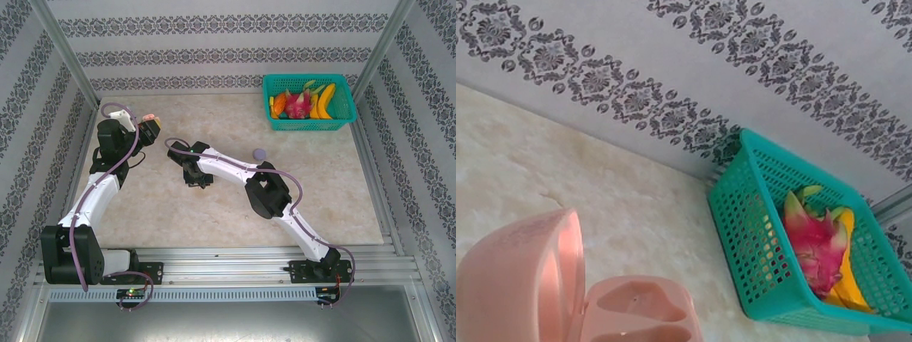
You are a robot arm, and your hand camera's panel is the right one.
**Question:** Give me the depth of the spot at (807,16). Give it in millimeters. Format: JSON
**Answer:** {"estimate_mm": 530}

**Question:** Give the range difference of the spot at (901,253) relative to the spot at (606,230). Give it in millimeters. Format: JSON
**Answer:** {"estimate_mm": 393}

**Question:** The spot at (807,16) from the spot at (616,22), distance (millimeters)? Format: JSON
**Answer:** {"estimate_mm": 207}

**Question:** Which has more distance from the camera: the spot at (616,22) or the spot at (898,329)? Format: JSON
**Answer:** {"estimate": "spot at (898,329)"}

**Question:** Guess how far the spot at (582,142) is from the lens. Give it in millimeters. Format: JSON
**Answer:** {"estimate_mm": 554}

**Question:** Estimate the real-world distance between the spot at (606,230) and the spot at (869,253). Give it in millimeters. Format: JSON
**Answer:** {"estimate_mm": 497}

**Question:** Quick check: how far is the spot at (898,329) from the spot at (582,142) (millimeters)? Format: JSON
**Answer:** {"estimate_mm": 483}

